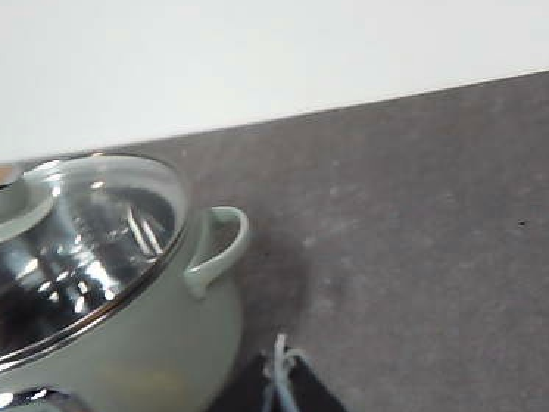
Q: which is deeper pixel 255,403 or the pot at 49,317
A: The pot at 49,317
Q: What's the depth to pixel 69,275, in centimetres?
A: 53 cm
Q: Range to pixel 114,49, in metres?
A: 0.82 m
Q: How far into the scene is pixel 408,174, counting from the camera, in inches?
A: 26 in
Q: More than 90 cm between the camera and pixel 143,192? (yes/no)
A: No
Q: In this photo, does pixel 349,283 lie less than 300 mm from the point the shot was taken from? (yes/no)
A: No
